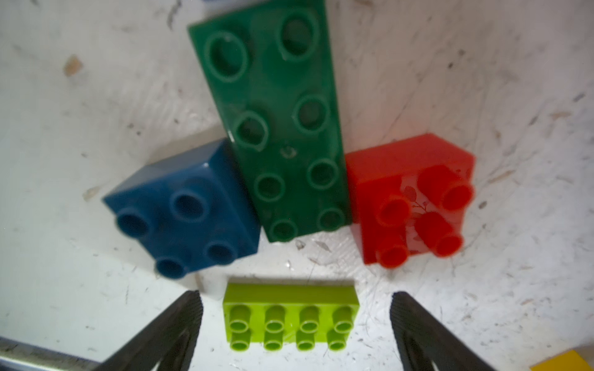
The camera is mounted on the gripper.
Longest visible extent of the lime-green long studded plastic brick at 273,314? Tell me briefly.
2.3 inches or so.
